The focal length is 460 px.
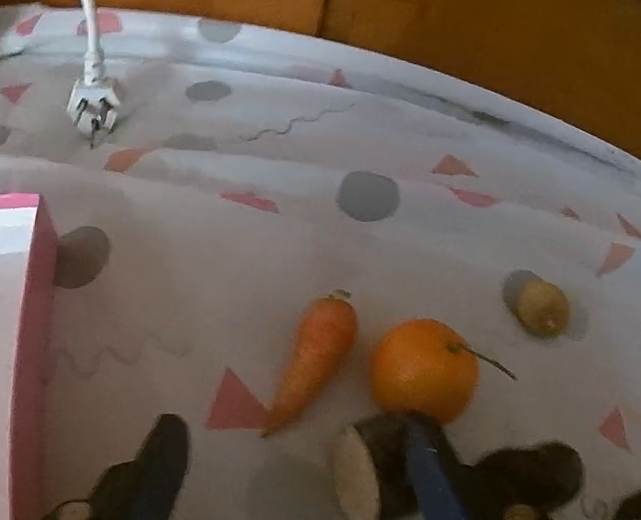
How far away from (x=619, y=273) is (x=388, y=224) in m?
0.158

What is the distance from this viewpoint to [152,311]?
0.166m

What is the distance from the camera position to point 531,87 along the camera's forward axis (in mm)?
333

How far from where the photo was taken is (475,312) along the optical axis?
0.209m

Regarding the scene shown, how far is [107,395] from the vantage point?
0.140 m

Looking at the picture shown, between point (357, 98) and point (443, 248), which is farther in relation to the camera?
point (357, 98)

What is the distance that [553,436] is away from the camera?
17.5 cm

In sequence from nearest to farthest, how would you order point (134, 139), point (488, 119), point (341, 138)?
point (134, 139)
point (341, 138)
point (488, 119)

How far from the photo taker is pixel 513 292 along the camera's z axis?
0.222 metres

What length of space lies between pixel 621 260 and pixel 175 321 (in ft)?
0.839

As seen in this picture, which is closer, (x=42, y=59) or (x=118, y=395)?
(x=118, y=395)

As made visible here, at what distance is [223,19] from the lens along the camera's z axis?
314mm

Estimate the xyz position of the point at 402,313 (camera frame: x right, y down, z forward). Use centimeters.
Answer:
(3.6, 2.3, 19.6)

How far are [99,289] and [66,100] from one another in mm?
162

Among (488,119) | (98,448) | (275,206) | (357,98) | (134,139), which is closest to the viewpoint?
(98,448)

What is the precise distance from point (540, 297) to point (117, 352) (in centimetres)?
18.9

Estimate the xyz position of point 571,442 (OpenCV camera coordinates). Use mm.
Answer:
(116, 80, 175)

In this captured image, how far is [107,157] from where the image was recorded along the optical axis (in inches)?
8.35

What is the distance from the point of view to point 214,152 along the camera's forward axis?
219 millimetres

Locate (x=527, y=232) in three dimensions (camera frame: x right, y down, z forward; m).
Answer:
(0.112, -0.017, 0.232)

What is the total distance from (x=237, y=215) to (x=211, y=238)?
0.63 inches

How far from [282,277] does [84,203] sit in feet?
0.315

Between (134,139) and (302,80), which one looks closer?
(134,139)
